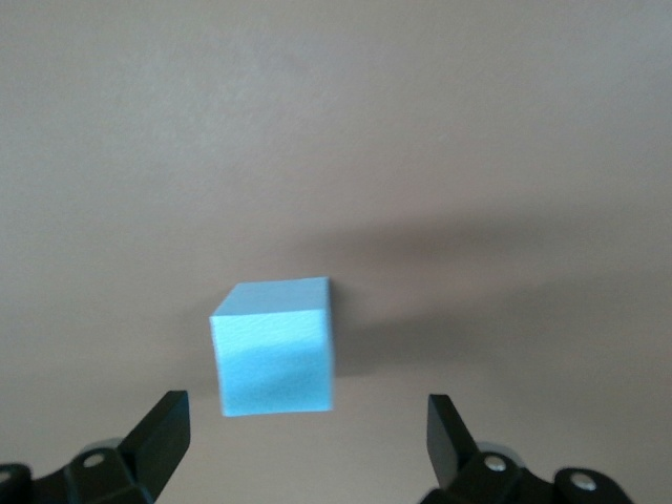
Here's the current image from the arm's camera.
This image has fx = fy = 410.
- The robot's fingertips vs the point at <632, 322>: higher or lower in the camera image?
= lower
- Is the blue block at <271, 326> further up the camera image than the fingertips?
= yes
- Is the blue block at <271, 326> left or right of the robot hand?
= left
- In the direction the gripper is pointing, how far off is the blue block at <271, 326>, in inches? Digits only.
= 1.5
